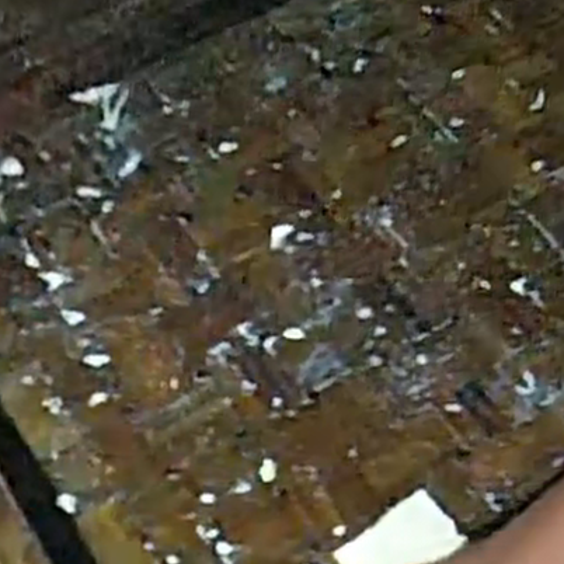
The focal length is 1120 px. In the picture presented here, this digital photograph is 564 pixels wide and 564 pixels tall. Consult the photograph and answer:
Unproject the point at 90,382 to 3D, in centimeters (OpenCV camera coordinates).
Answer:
(-12.4, 6.6, 73.8)

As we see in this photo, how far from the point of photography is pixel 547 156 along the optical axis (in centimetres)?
81.8

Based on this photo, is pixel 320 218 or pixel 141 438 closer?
pixel 141 438

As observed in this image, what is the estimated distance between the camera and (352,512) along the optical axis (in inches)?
26.04

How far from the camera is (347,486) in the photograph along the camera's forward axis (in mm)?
675

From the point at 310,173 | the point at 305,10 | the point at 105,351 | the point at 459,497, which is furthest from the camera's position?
the point at 305,10

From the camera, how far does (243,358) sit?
745mm

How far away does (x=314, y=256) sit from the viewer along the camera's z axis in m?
0.789

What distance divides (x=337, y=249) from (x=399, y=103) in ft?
0.478

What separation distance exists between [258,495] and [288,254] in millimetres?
190

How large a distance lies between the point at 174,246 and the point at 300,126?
0.465 feet

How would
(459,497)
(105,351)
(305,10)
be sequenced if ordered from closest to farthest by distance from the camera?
(459,497) → (105,351) → (305,10)

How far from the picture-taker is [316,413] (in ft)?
2.338

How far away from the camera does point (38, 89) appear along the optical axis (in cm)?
88.4

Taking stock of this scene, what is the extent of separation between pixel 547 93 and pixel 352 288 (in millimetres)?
232

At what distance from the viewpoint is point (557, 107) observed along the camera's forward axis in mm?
844

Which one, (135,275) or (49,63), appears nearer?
(135,275)

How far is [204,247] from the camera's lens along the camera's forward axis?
803mm

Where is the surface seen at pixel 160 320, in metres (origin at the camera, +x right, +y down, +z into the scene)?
(-0.082, 0.026, 0.768)

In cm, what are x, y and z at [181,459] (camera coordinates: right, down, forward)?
(-6.3, 11.1, 70.0)

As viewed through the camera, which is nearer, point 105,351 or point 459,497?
point 459,497

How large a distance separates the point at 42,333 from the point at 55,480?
0.370 ft

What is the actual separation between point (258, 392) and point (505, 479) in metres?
0.171
